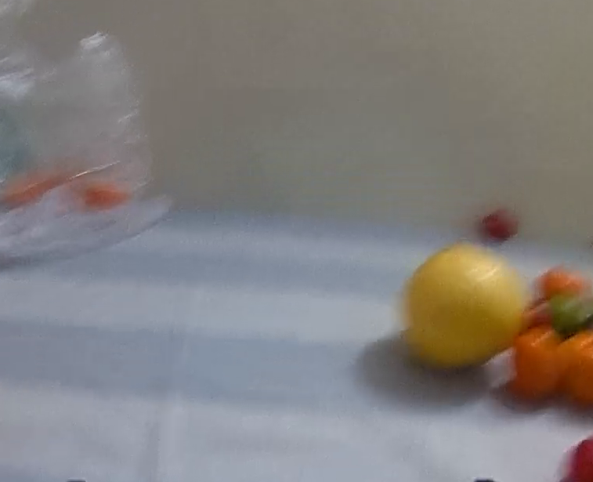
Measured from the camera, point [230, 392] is 269 millimetres away.
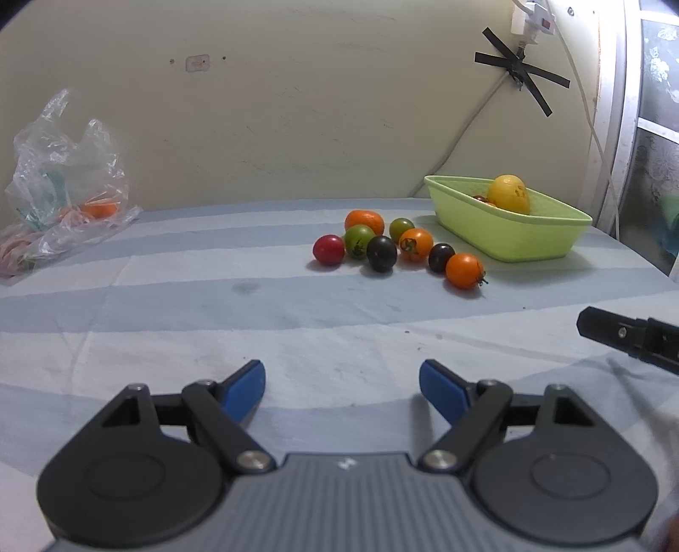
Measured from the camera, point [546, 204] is 355 millimetres away.
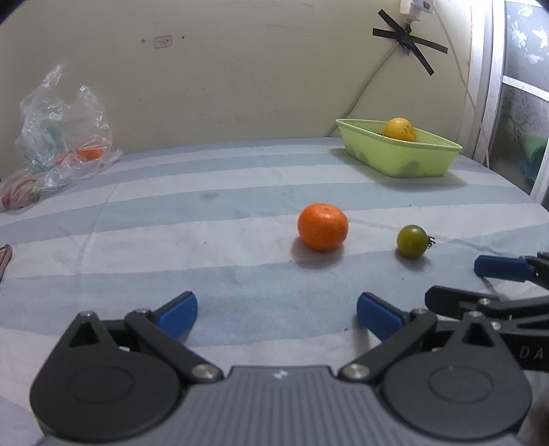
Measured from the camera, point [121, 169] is 349 millimetres away.
